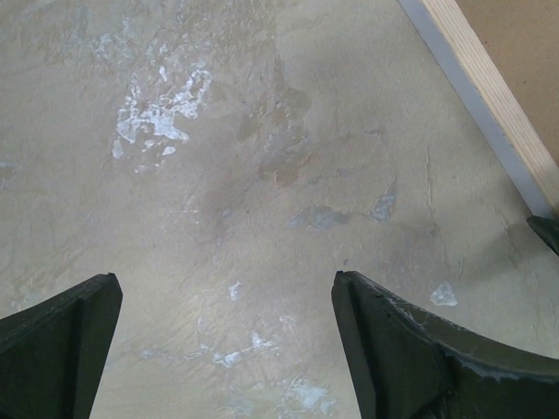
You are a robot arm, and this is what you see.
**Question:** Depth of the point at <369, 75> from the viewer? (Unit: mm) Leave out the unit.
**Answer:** 236

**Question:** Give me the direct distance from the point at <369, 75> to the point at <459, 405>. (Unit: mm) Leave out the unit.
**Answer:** 202

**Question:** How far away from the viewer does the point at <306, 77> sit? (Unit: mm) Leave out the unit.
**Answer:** 236

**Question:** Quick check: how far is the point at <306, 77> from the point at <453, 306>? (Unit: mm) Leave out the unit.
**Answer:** 170

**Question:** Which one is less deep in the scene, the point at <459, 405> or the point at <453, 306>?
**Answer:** point at <459, 405>

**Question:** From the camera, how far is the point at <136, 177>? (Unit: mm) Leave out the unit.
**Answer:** 242

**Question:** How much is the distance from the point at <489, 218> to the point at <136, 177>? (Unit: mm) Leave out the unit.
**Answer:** 219

